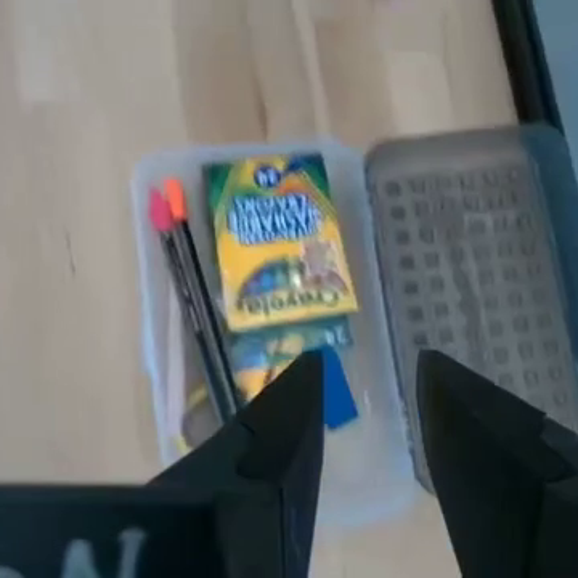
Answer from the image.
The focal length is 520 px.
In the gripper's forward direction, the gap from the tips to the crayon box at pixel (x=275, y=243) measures 18 centimeters.
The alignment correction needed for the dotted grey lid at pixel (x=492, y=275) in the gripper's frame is 11 centimeters right and 6 centimeters down.
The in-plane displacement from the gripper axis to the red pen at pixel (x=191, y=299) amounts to 8 centimeters left and 5 centimeters down.
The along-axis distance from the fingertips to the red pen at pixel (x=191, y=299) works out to 18 centimeters.
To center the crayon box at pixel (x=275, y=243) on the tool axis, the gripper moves 3 centimeters left and 2 centimeters down.
